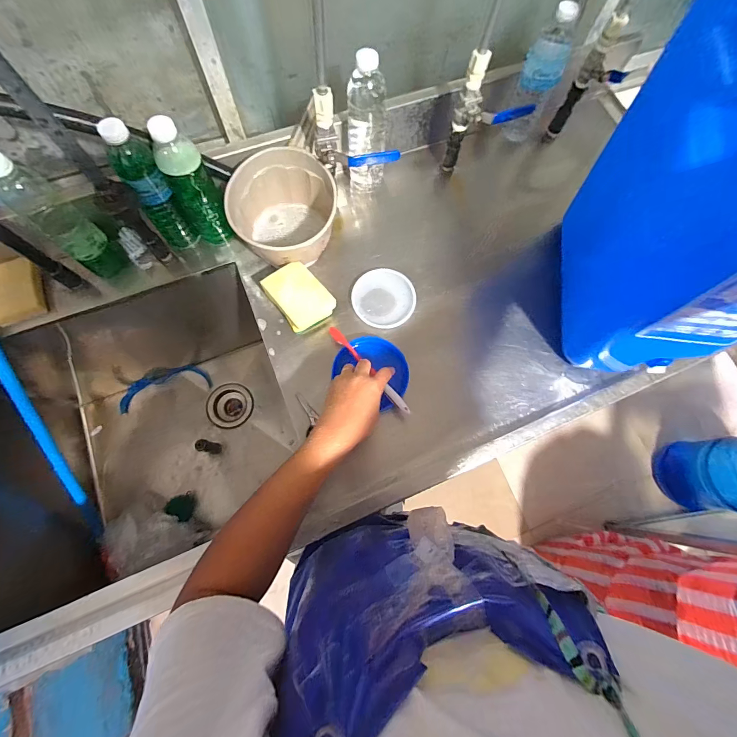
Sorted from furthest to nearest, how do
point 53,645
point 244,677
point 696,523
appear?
point 696,523, point 53,645, point 244,677

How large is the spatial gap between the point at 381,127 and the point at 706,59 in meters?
0.399

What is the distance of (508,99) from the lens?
672 millimetres

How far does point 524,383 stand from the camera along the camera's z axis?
59.4cm

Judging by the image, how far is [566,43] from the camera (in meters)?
0.577

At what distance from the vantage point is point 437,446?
1.840 ft

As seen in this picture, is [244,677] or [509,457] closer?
[244,677]

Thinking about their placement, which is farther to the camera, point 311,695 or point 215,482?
point 215,482

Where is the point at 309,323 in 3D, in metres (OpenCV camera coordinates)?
(-0.098, -0.075, 0.579)

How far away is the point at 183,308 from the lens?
874 millimetres

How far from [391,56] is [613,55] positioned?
1.579 feet

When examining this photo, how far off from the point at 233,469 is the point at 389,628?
75.2cm

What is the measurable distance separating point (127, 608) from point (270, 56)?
86.2 cm

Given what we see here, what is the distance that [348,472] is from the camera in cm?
55.1

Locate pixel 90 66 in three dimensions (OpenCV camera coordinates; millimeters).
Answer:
(-410, -445, 518)

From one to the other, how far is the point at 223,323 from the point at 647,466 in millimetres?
1694

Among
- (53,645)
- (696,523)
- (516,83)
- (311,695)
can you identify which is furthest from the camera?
(696,523)

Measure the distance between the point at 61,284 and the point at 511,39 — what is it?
936 mm

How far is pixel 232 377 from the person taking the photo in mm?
949

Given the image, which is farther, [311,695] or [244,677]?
[244,677]

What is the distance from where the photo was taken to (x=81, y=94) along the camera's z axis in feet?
1.779

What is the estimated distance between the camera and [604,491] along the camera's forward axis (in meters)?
1.475

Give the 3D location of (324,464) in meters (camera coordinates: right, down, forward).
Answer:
(-0.050, 0.110, 0.401)
